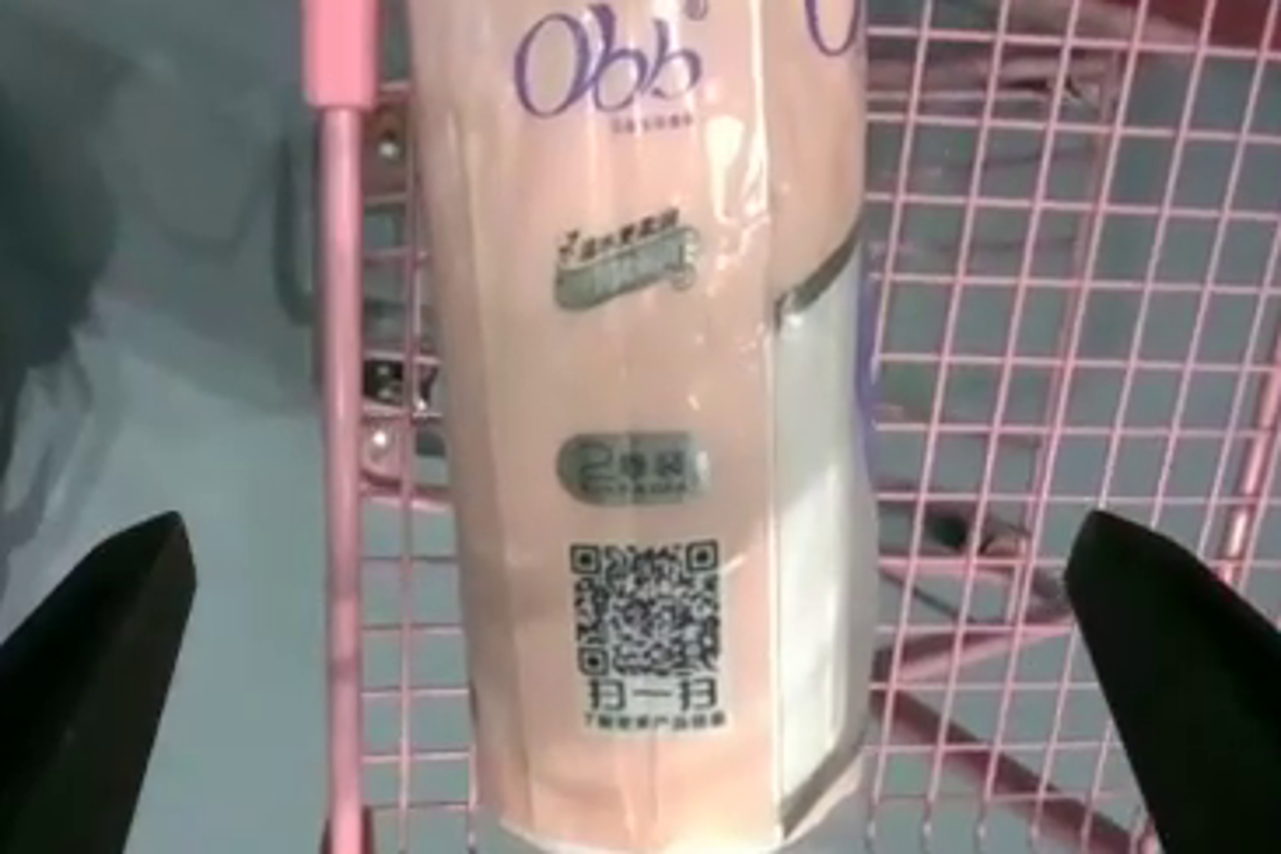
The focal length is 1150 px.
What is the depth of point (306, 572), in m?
0.931
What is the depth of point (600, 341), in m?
0.191
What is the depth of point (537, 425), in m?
0.200
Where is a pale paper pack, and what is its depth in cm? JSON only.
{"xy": [635, 89], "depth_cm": 17.5}
